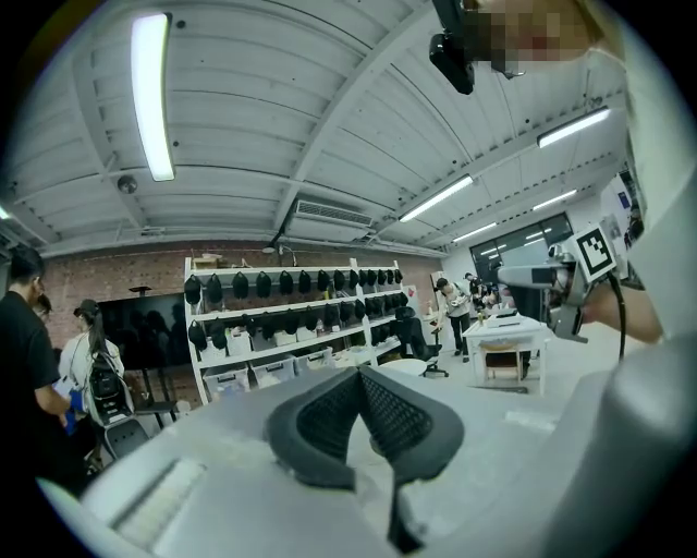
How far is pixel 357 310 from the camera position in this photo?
2136mm

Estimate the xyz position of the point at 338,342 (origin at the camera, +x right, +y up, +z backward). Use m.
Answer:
(-0.263, -0.948, -2.594)

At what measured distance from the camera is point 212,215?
1816 mm

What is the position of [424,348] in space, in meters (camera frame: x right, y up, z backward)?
(0.951, -0.862, -2.057)

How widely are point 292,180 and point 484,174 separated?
2.834 metres

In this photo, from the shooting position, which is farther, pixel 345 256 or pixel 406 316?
pixel 345 256

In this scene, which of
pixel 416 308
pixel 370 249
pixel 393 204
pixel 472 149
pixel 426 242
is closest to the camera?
pixel 472 149

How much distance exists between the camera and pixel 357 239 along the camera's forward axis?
10.682ft

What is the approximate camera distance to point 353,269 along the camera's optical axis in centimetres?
225.8

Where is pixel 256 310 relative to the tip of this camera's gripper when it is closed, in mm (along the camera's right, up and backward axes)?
(-969, -194, -1356)

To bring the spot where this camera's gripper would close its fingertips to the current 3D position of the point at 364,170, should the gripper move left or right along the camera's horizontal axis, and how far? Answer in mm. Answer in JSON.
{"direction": "right", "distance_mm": 116}

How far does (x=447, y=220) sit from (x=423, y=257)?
1.550 meters

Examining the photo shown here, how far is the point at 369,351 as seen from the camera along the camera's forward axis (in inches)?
81.03

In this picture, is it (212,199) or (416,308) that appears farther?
(416,308)

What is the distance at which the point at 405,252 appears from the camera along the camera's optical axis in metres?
4.172

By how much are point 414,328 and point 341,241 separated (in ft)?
6.465

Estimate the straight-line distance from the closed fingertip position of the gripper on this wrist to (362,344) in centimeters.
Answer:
252.0

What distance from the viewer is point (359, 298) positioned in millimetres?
2235

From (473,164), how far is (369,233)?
81.92 inches

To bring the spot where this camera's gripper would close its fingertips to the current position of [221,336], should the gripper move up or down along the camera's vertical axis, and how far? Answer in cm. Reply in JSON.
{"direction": "down", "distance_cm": 39.8}

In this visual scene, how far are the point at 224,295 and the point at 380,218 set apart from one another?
113.84 inches

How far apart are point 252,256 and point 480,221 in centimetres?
527.4

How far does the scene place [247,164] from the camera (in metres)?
1.295

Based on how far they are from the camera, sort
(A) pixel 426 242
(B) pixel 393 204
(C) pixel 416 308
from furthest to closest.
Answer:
(A) pixel 426 242 → (C) pixel 416 308 → (B) pixel 393 204

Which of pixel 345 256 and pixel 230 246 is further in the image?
pixel 345 256

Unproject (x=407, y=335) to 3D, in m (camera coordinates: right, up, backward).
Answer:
(0.747, -0.701, -2.176)

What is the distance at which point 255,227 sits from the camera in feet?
7.684
